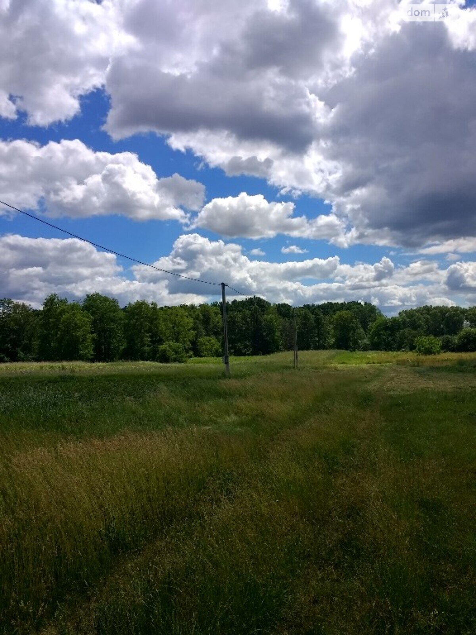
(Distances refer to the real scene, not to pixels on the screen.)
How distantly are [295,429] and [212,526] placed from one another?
23.6 feet

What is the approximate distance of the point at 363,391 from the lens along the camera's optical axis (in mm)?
24766

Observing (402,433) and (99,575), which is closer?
(99,575)

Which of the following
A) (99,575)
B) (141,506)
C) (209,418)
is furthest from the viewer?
(209,418)

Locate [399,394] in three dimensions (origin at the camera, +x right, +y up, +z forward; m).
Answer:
(8.90, -4.22, 23.17)

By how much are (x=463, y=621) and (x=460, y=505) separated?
2.86 meters

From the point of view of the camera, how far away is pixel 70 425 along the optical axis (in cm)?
1191

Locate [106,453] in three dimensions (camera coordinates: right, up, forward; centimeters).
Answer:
(-256, -265, 821)

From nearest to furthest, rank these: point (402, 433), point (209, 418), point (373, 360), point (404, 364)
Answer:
point (402, 433), point (209, 418), point (404, 364), point (373, 360)

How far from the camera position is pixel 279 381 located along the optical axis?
2580cm

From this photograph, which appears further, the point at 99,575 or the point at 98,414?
the point at 98,414

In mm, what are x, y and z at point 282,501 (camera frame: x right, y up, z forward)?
(697, -2871, 6574)

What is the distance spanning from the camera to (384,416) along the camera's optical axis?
1553 cm

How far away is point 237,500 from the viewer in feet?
22.3

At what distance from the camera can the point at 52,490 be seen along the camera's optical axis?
644cm

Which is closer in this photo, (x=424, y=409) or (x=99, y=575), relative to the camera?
(x=99, y=575)

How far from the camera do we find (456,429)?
39.8 ft

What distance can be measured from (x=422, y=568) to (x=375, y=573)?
0.54m

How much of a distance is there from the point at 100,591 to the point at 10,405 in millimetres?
11356

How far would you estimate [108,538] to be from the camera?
19.0ft

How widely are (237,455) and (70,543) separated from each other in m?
4.57

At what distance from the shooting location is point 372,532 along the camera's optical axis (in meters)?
5.57

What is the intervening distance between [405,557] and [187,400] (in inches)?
567
